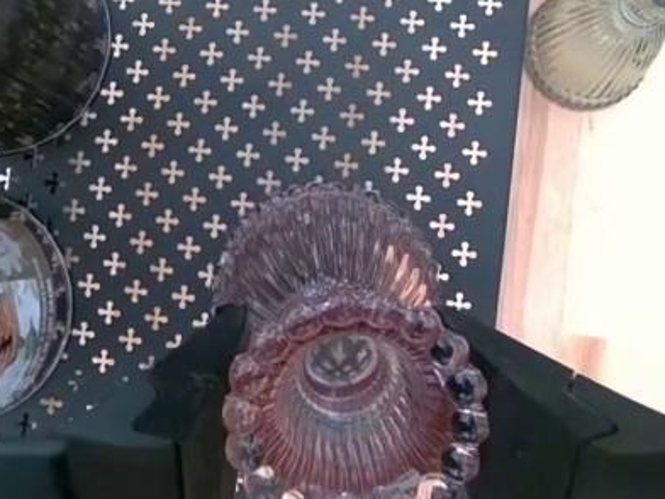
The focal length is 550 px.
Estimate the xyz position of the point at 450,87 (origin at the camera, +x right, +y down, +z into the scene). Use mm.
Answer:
(37, -52, 177)

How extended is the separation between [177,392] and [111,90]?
138 millimetres

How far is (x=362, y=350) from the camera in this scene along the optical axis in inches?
3.42

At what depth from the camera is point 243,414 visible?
0.079 metres

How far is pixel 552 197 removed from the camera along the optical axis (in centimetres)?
31.5

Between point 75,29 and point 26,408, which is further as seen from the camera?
point 26,408

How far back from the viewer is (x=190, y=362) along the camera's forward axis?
0.256 feet

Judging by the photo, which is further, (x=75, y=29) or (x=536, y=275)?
(x=536, y=275)

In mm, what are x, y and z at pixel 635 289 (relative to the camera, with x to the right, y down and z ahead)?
(167, 22, 315)

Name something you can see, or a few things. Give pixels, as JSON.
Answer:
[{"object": "pink ribbed glass holder", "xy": [340, 387]}]

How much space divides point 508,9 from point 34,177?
16.4 centimetres

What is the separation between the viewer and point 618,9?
0.260 metres

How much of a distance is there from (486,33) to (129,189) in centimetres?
12.6

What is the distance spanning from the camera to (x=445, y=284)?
0.177 meters

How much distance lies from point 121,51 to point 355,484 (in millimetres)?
156

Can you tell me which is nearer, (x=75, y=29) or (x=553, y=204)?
(x=75, y=29)

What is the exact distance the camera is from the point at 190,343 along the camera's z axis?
8.6 cm

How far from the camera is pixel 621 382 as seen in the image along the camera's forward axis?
1.034ft
